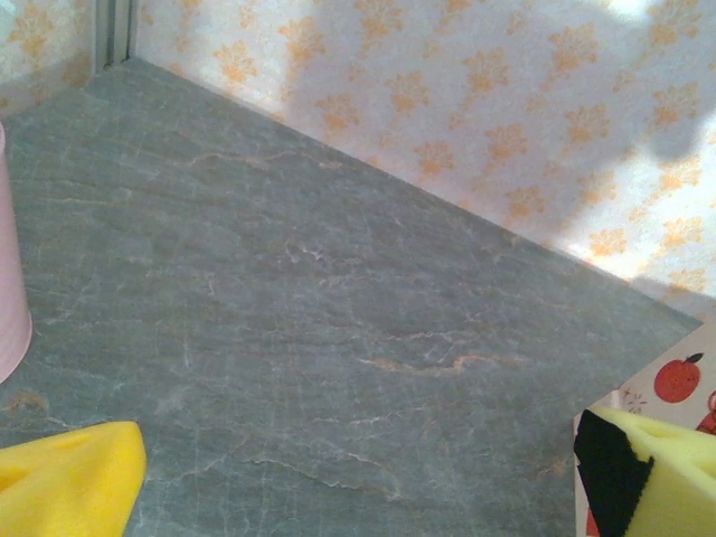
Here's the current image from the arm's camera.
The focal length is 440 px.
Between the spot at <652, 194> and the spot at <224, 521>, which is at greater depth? the spot at <652, 194>
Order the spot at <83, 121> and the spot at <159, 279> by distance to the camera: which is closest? the spot at <159, 279>
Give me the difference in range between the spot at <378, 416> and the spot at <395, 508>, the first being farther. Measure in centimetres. approximately 4.3 centimetres
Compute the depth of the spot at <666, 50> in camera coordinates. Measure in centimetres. approximately 47.9 centimetres
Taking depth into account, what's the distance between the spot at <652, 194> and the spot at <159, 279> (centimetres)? approximately 60.9 centimetres
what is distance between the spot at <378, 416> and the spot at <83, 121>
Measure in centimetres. approximately 38.8 centimetres
